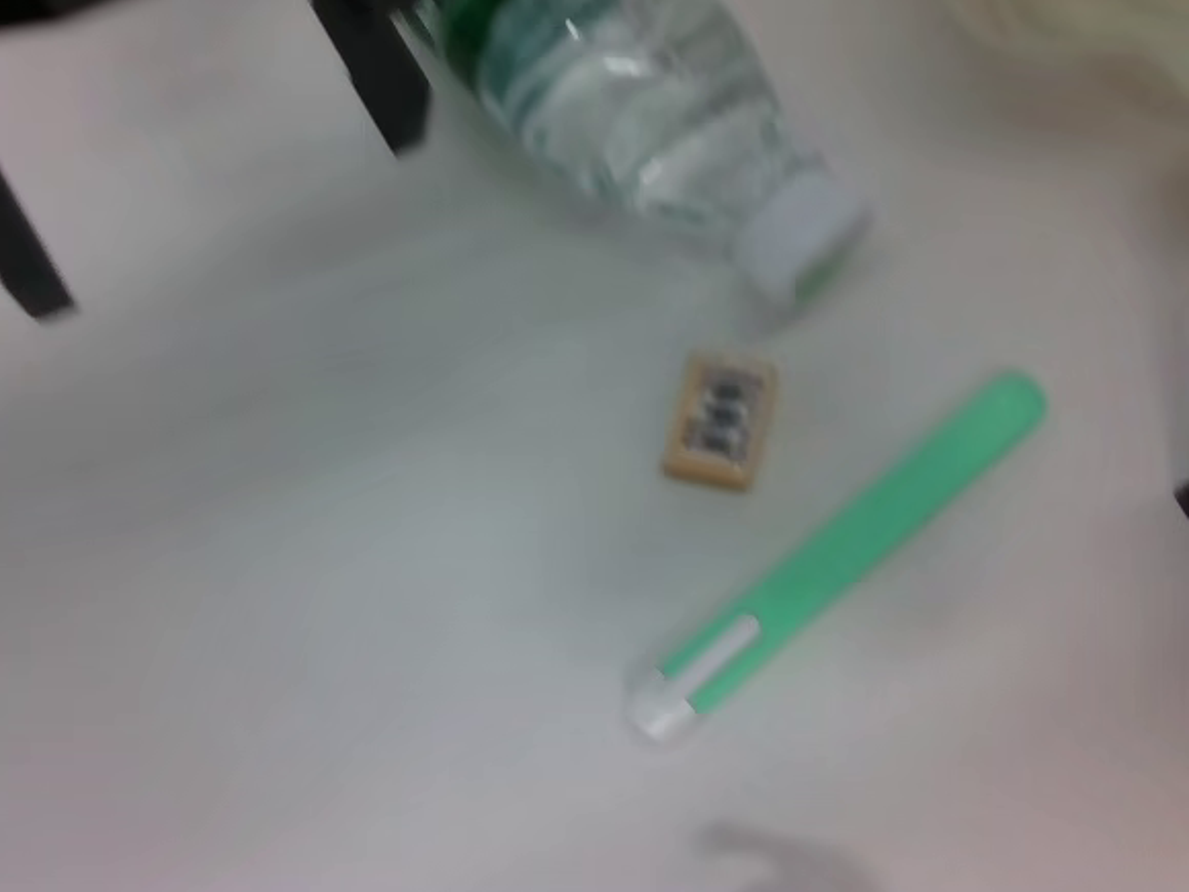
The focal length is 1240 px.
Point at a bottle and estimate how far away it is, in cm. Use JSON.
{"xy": [636, 80], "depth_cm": 29.1}
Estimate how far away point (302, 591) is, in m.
0.315
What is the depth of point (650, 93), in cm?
29.1
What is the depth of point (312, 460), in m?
0.326
